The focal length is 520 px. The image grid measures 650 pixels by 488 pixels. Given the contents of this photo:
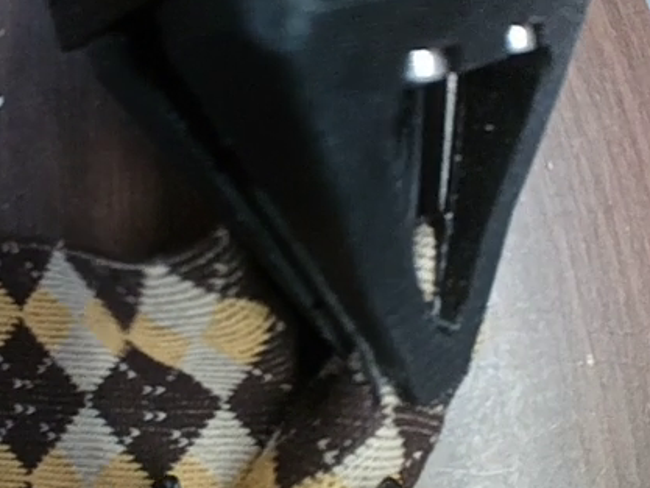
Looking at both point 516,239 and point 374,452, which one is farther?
point 516,239

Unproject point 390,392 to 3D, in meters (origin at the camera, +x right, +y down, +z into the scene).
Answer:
(0.011, 0.025, 0.087)

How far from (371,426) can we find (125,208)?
0.239 feet

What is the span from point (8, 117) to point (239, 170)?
0.272 feet

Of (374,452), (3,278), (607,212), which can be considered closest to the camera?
(374,452)

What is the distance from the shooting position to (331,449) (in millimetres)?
85

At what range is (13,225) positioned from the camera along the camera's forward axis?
11.1 cm

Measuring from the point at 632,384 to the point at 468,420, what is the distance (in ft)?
0.159

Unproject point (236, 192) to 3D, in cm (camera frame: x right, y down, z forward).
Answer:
(-1.3, -0.7, 7.5)

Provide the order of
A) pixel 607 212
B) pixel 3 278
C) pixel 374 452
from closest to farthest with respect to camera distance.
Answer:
1. pixel 374 452
2. pixel 3 278
3. pixel 607 212

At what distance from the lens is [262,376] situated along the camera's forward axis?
0.331 ft

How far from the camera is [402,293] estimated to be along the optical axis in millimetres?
72

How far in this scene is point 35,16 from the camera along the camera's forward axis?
0.120 meters

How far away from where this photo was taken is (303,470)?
8.5 cm

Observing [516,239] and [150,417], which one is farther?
[516,239]

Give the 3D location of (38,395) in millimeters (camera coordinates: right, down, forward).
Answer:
(-63, 34, 101)

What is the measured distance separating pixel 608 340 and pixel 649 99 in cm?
7.3

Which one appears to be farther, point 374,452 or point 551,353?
point 551,353

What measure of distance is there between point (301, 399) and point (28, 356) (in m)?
0.062

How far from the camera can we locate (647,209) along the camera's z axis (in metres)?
0.129

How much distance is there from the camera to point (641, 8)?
14.0 cm

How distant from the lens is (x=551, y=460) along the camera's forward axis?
4.56 inches

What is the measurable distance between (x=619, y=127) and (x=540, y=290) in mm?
55
